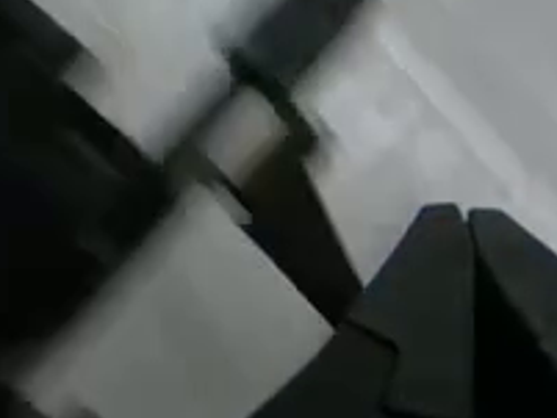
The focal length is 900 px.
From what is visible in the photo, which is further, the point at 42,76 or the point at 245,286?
the point at 245,286

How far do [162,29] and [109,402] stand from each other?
6.04 inches

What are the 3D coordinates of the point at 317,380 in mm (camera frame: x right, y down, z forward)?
(3, 12, 67)

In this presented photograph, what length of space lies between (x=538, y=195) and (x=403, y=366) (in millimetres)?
236

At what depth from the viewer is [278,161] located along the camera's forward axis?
0.204 meters

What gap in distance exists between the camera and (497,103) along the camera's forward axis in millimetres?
310

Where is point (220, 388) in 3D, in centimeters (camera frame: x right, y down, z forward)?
(-1.8, 5.7, 30.3)

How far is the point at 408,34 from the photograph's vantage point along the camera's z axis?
13.20 inches

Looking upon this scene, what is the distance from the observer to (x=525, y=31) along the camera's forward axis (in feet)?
1.041

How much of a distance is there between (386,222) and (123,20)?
15.7 cm

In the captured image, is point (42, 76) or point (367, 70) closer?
point (42, 76)

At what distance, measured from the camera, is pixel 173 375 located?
31.1 cm

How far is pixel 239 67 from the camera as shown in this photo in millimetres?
204

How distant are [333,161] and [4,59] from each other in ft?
0.615

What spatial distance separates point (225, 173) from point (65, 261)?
5.4 cm

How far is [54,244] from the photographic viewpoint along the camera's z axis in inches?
6.25

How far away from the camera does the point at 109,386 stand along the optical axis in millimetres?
317

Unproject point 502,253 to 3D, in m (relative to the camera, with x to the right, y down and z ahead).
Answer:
(0.022, 0.004, 0.090)

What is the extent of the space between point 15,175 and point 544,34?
0.220 meters

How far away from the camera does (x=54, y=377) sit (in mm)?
326
